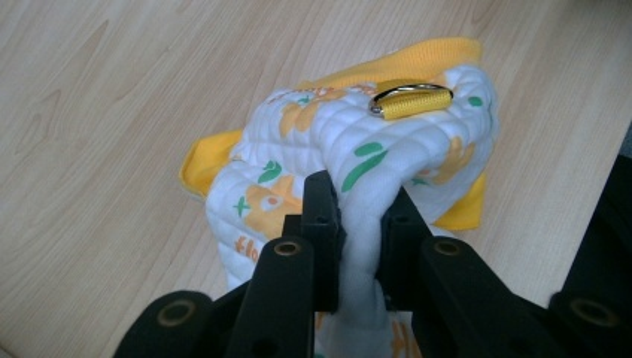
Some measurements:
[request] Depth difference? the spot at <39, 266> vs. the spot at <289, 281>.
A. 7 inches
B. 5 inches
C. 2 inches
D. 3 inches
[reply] A.
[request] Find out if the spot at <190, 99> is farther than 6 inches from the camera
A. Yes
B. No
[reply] A.
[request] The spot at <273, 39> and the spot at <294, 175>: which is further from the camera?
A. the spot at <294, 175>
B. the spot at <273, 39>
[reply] B.
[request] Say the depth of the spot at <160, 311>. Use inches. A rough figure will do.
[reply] 2 inches.
